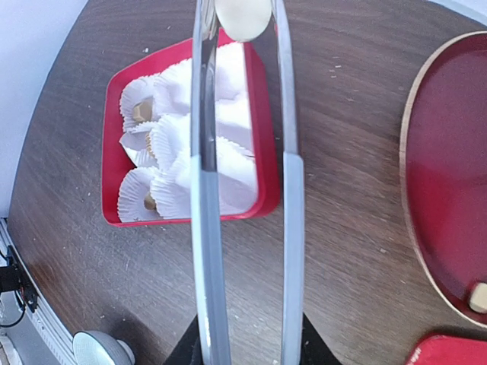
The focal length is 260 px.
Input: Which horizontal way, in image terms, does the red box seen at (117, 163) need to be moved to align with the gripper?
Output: Right
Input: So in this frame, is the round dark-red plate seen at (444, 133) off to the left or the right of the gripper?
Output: Right
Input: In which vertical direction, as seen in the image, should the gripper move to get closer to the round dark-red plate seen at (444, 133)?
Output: Up
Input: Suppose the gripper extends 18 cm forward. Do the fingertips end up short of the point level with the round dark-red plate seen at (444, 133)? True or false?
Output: False
